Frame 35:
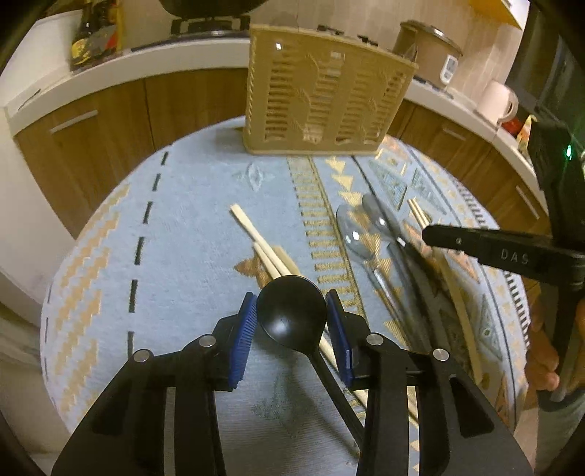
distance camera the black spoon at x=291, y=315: approx. 11 cm
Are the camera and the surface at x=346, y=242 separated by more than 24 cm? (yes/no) no
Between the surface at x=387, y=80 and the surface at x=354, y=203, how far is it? approx. 15 cm
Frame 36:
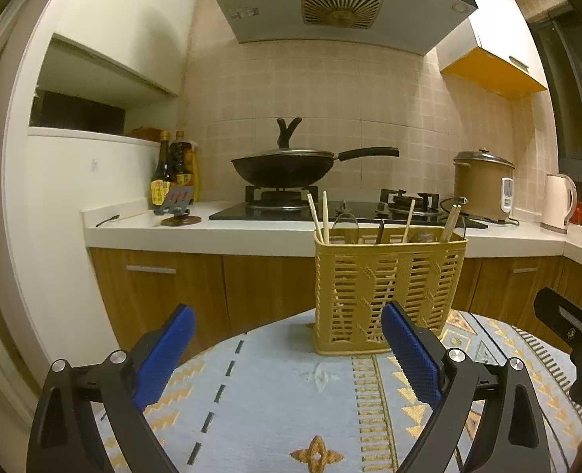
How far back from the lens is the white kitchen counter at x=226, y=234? approx. 44 cm
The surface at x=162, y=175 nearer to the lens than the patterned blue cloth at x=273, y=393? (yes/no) no
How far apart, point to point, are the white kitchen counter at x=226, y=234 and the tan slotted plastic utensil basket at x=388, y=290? approx. 31 cm
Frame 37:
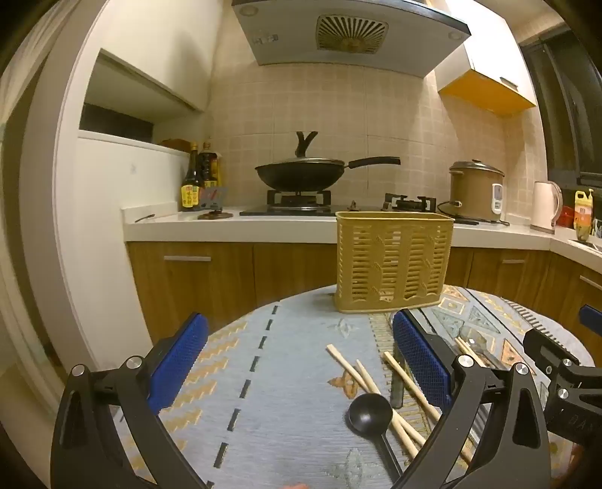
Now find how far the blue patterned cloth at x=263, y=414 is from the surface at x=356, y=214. approx. 30 cm
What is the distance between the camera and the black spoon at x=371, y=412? approx. 15 cm
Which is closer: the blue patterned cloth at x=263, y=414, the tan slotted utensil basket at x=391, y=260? the blue patterned cloth
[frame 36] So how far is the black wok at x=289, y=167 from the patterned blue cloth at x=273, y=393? approx. 53 cm
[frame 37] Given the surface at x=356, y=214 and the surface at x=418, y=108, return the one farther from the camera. the surface at x=418, y=108
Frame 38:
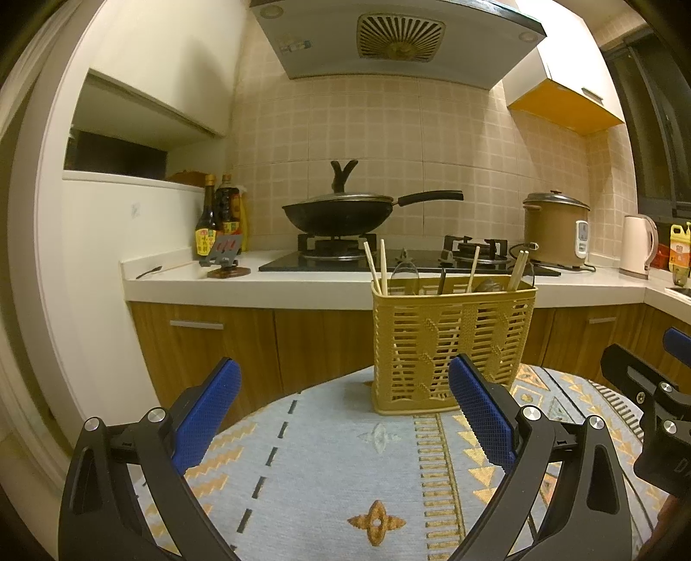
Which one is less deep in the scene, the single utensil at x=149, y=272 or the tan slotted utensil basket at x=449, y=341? the tan slotted utensil basket
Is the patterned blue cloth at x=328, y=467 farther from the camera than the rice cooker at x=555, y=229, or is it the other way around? the rice cooker
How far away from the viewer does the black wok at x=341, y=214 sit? approx. 62 cm
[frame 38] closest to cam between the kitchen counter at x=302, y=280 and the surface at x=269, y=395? the kitchen counter at x=302, y=280
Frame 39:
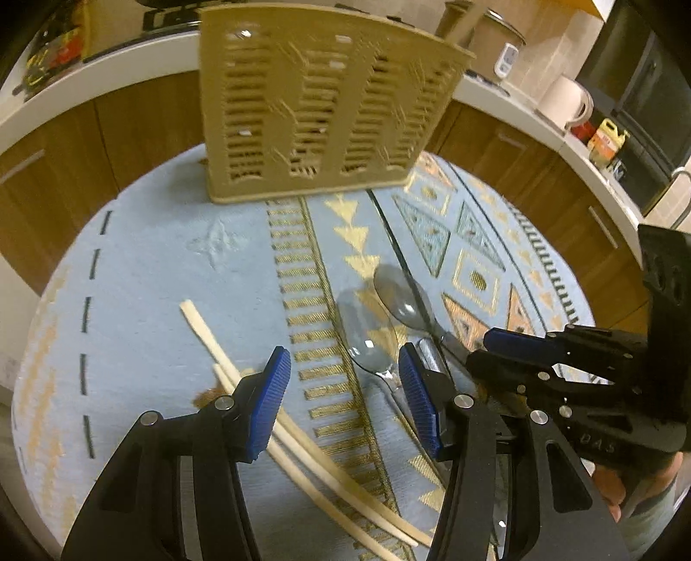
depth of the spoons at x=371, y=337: approx. 16 cm
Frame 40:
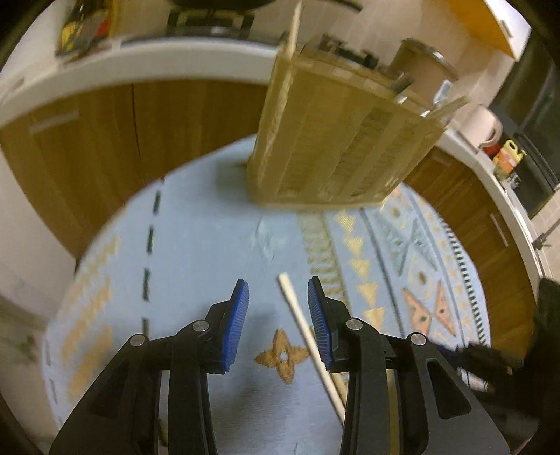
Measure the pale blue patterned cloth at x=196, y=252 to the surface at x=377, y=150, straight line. approx. 18 cm
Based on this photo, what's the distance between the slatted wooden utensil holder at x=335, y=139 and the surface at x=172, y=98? approx. 27 cm
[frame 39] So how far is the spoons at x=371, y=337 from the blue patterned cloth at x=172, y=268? approx. 13 cm
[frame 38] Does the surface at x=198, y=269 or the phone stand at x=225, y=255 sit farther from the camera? the surface at x=198, y=269
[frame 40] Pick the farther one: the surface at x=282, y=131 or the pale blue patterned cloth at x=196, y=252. the pale blue patterned cloth at x=196, y=252
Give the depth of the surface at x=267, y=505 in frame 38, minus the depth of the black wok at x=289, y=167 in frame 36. -46 cm
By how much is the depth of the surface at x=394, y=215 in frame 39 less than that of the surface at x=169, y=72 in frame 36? 55 cm
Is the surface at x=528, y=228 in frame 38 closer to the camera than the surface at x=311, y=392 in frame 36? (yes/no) no
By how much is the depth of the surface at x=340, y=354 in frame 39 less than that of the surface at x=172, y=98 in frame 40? 11 cm
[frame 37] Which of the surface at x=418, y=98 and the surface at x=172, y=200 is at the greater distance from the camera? the surface at x=418, y=98
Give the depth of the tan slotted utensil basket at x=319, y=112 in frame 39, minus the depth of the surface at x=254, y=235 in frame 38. -88 cm
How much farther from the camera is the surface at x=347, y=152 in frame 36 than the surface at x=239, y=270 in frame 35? 48 cm
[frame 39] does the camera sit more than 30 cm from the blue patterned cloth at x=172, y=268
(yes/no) no
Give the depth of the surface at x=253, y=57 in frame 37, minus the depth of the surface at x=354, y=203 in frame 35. 67 cm
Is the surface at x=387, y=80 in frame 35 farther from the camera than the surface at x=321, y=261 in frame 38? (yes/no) no
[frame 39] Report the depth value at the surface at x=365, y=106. approx. 15 cm
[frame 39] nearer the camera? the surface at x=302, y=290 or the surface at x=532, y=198 the surface at x=302, y=290
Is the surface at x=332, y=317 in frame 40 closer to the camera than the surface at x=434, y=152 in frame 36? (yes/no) yes
